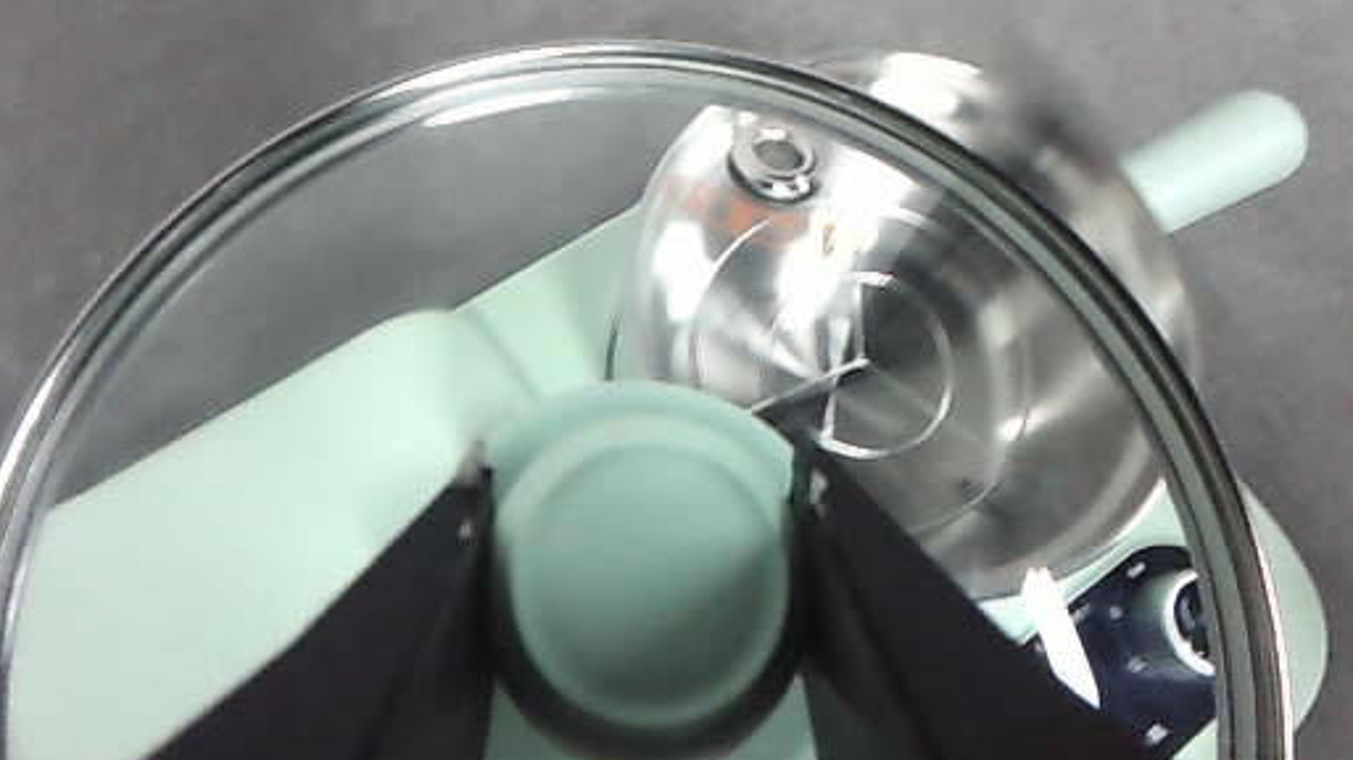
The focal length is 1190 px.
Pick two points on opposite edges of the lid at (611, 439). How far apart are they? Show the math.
Real span ~ 15.2 cm
Edge pixels: (11, 439), (1211, 439)
Apparent span = 1211 - 11 = 1200 px
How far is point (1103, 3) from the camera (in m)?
0.55
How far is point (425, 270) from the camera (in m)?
0.45
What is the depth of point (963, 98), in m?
0.35
